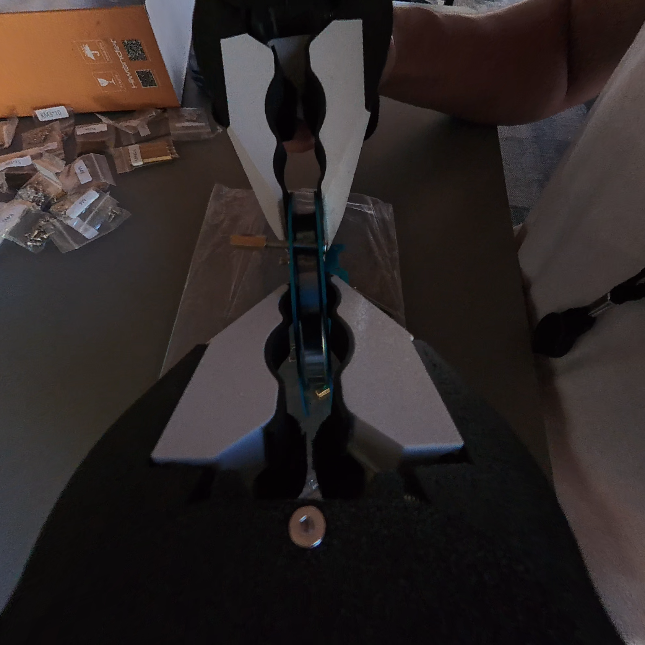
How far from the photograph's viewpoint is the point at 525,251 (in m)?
0.271

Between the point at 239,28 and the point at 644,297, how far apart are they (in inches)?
9.80

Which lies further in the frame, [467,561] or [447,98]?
[447,98]

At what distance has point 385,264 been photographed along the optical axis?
0.261m

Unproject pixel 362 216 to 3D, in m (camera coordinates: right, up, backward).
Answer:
(0.036, 0.098, -0.282)

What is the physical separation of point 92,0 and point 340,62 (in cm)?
43.4

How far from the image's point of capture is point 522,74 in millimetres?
285

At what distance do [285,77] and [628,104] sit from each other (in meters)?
0.204

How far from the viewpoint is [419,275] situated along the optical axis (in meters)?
0.258

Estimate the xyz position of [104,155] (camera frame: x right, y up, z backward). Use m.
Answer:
(-0.225, 0.173, -0.305)

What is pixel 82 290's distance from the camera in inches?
9.40

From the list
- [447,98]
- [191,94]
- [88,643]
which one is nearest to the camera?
[88,643]

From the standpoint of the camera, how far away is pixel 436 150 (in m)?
0.326

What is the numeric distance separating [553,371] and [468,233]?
0.432 ft

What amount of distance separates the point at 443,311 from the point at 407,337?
6.38 inches

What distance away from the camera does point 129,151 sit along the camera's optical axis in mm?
303

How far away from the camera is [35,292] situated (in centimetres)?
23.6

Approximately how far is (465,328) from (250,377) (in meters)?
0.202

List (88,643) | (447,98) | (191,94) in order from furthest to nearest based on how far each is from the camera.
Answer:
1. (191,94)
2. (447,98)
3. (88,643)

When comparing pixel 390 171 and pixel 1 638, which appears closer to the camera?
pixel 1 638

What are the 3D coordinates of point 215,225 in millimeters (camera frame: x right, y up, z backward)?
(-96, 88, -271)

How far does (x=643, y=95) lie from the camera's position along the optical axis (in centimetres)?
17.6
